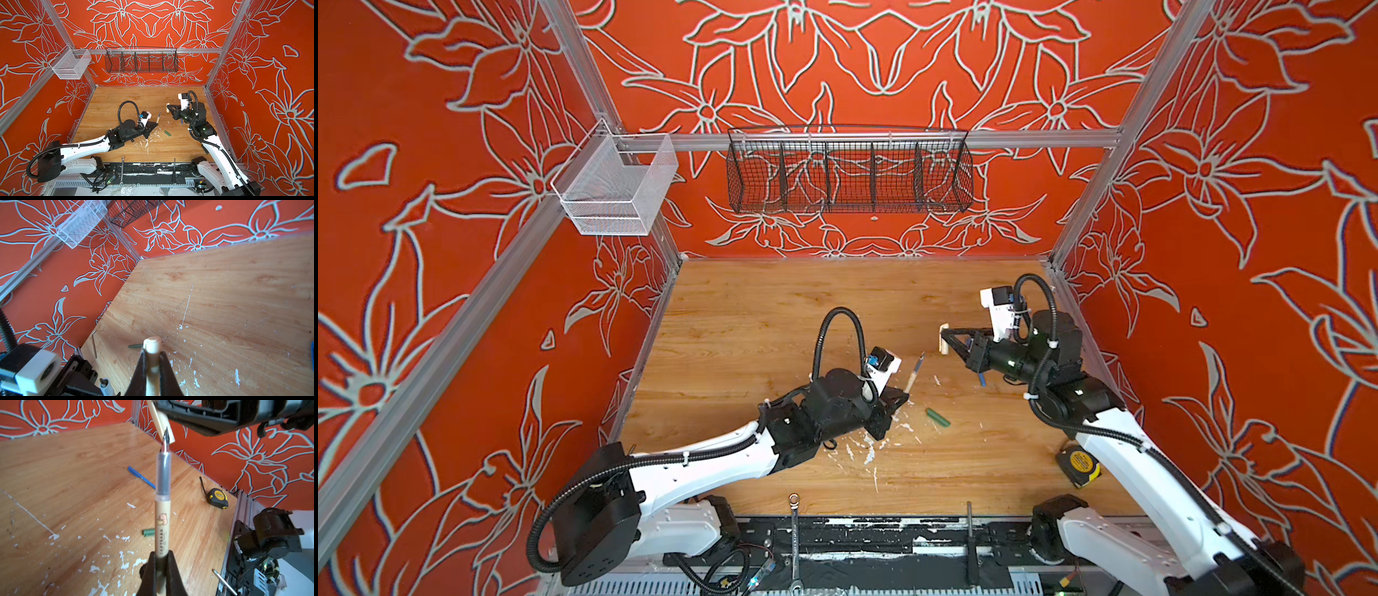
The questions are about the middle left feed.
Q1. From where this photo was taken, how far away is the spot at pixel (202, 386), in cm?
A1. 26.3 centimetres

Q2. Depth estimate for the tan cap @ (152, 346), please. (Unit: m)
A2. 0.090 metres

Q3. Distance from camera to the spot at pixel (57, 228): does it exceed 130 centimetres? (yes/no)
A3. No

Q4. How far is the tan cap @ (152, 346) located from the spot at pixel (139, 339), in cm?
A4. 38.9 centimetres

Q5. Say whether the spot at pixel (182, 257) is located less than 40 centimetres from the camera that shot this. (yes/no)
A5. No

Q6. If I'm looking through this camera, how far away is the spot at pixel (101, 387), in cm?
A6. 11.8 centimetres

